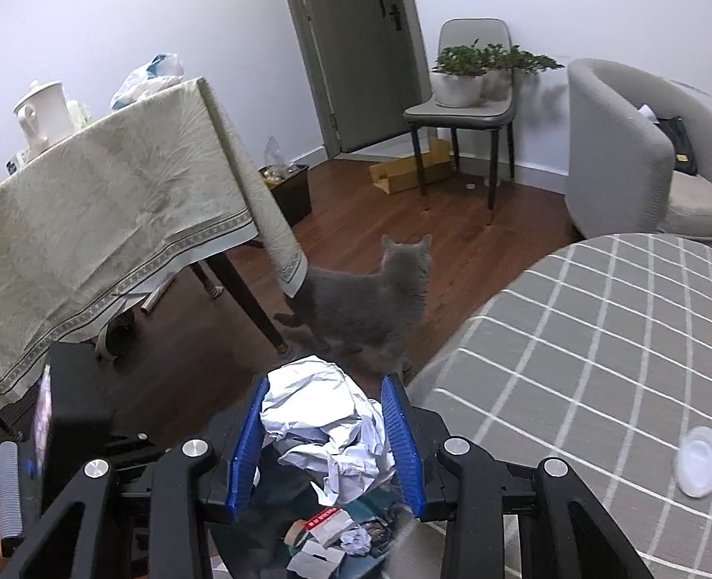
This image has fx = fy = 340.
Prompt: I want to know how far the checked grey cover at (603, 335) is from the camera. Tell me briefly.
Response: The distance between the lens and the checked grey cover at (603, 335) is 18.3 centimeters.

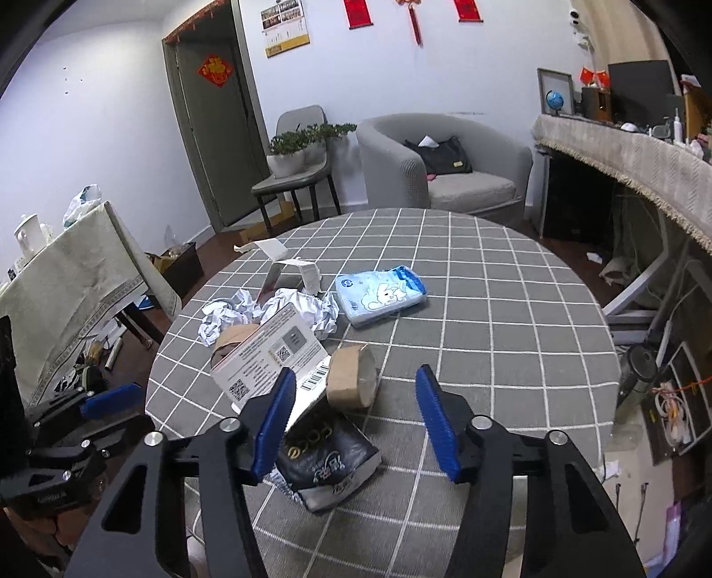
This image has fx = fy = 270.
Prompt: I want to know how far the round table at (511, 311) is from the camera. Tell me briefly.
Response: The distance between the lens and the round table at (511, 311) is 21.4 centimeters.

